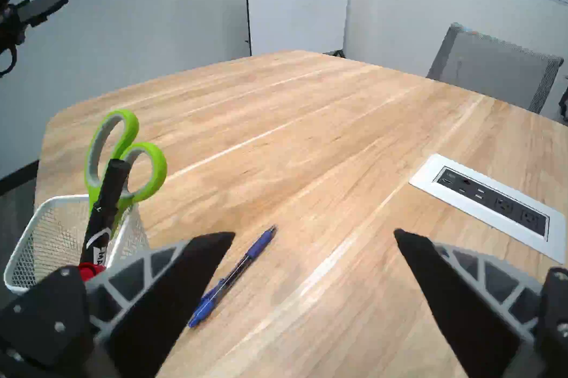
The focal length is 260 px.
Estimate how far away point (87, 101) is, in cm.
61.5
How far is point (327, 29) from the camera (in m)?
2.590
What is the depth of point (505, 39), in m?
1.936
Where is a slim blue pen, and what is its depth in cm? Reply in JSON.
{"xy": [233, 275], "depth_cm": 26.3}
